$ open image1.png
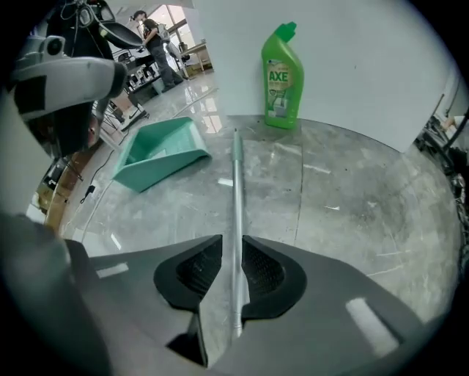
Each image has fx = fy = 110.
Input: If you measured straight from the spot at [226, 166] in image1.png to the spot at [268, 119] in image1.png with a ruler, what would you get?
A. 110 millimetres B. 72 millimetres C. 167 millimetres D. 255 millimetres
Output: C.
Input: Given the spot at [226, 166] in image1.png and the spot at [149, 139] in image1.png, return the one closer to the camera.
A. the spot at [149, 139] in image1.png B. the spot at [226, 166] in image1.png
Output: B.
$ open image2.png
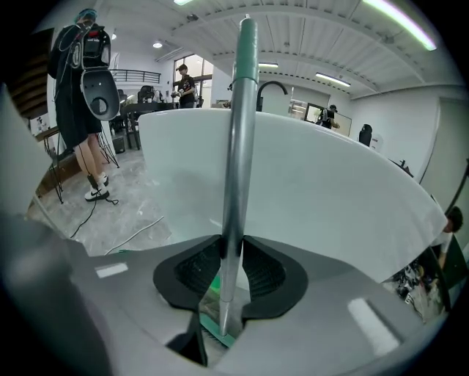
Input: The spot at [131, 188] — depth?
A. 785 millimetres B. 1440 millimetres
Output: A.
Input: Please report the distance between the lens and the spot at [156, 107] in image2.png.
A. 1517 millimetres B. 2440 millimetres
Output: A.
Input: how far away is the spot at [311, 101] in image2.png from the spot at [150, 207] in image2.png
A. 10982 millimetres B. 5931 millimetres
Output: B.
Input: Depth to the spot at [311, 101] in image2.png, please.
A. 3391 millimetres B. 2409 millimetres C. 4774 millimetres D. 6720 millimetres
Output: A.
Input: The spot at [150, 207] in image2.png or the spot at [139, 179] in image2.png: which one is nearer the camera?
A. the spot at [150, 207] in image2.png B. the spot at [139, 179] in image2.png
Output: A.
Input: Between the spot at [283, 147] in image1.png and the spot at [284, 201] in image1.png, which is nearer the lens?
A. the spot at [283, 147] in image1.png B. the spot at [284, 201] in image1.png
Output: B.
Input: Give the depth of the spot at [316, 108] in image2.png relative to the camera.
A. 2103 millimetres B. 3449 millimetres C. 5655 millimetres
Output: B.
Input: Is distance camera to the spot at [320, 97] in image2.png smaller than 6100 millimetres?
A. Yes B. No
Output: A.
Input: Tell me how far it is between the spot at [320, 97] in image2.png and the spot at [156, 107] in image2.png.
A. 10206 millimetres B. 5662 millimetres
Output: B.
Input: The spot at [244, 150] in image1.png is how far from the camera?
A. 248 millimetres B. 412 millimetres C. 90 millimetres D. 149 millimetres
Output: A.
